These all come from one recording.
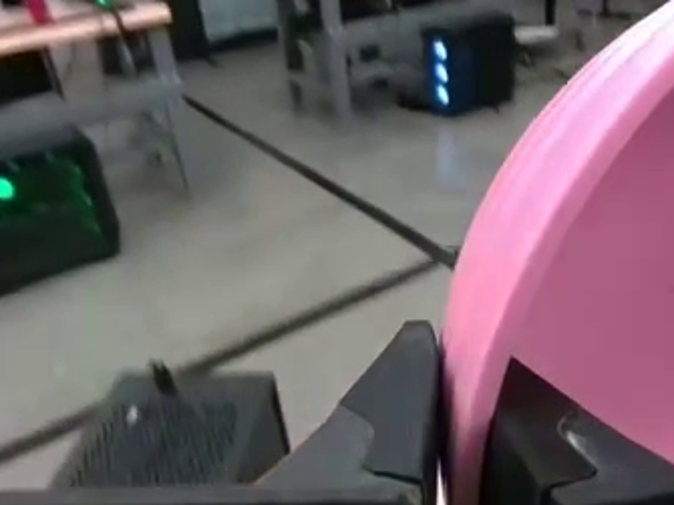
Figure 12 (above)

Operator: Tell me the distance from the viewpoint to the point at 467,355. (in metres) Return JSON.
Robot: {"value_m": 0.08}
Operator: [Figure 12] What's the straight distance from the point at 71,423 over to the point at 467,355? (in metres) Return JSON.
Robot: {"value_m": 1.84}
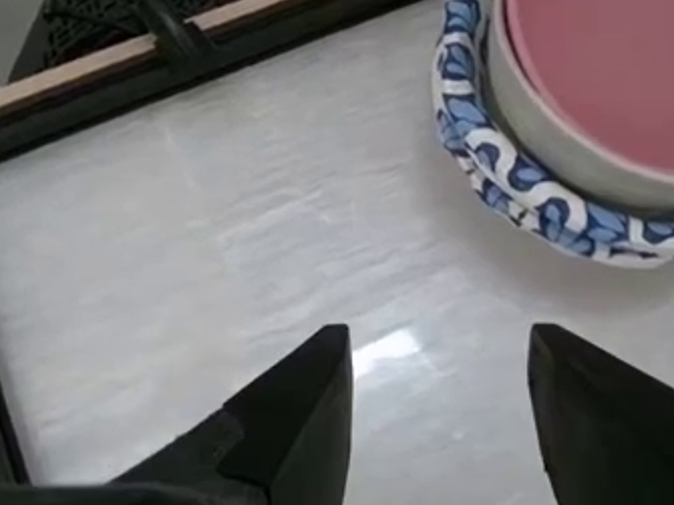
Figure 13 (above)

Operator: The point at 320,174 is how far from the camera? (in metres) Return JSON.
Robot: {"value_m": 0.34}
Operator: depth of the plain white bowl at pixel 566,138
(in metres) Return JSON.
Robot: {"value_m": 0.25}
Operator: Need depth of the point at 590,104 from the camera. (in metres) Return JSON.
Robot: {"value_m": 0.26}
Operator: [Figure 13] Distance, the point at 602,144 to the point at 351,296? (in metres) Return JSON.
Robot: {"value_m": 0.14}
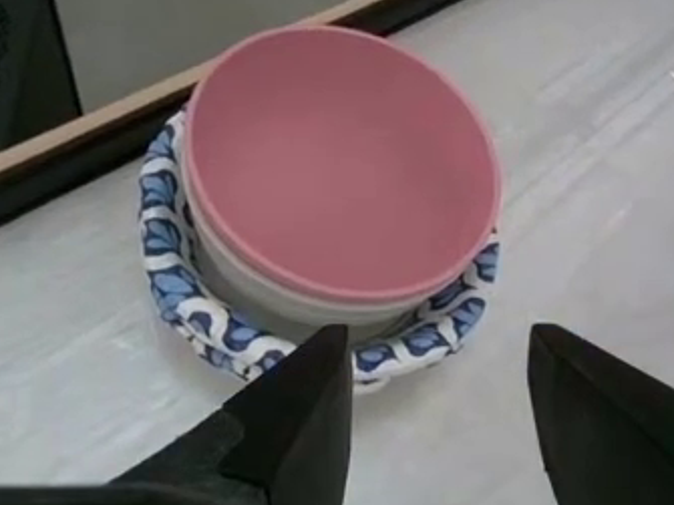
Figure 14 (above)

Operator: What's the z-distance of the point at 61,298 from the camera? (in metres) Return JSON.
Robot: {"value_m": 0.35}
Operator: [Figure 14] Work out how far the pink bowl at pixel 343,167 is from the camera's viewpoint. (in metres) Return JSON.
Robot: {"value_m": 0.33}
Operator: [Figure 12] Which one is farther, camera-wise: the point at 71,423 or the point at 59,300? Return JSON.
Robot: {"value": "point at 59,300"}
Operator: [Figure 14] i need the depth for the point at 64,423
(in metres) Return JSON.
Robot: {"value_m": 0.32}
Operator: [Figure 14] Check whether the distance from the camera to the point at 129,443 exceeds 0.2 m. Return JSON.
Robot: {"value": true}
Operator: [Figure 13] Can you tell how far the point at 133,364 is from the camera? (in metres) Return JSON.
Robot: {"value_m": 0.31}
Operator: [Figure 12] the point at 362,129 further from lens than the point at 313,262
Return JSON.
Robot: {"value": true}
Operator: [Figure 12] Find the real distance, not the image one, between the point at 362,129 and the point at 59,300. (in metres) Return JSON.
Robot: {"value_m": 1.67}
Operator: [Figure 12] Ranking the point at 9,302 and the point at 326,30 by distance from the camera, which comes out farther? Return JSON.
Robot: {"value": "point at 326,30"}
